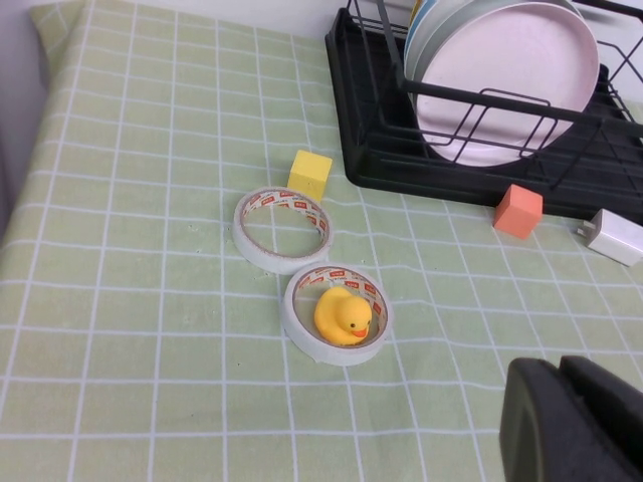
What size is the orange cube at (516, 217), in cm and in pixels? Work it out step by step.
Real size ≈ 5.0 cm
Edges: (510, 234), (528, 189)
Apparent size = √((528 − 510)² + (234 − 189)²) = 48 px
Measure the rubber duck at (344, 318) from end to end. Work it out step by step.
Real size ≈ 4.9 cm
Edges: (316, 303), (368, 332)
Apparent size = √((368 − 316)² + (332 − 303)²) = 60 px
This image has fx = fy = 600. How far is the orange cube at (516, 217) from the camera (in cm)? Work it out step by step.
Distance = focal length × real size / apparent size = 600 × 5.0 / 48 = 62.5 cm
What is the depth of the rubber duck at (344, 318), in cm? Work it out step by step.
Distance = focal length × real size / apparent size = 600 × 4.9 / 60 = 49.0 cm
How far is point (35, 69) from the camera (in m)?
0.845
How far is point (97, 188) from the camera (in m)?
0.546
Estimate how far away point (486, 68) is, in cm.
63.3
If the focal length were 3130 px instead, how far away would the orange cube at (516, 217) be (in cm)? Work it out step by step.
Distance = focal length × real size / apparent size = 3130 × 5.0 / 48 = 326.0 cm
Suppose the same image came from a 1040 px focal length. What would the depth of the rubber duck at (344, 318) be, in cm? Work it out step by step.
Distance = focal length × real size / apparent size = 1040 × 4.9 / 60 = 84.9 cm
